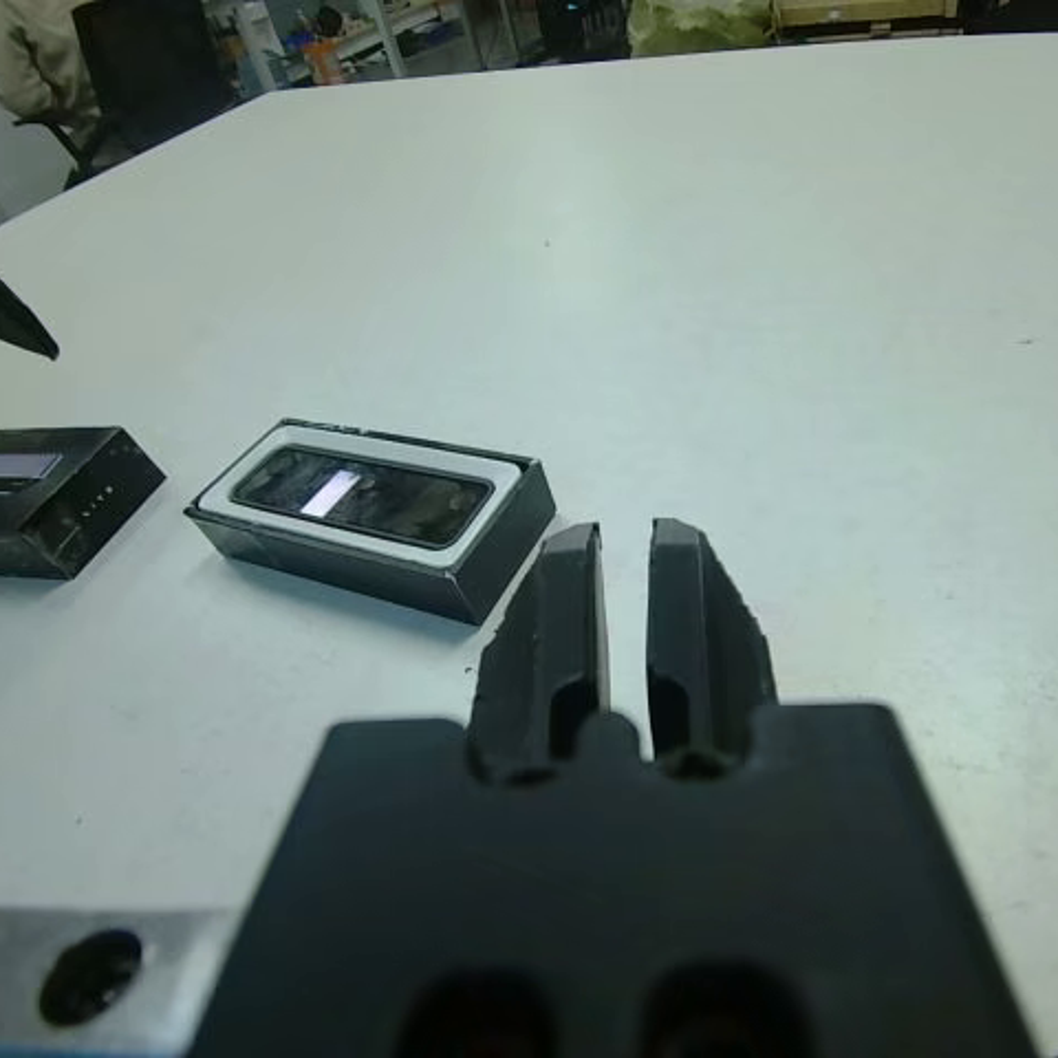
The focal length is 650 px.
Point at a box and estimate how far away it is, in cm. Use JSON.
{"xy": [419, 523], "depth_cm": 18.5}
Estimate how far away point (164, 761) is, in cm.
16.9
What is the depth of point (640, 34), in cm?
207.8
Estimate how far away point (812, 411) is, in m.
0.222
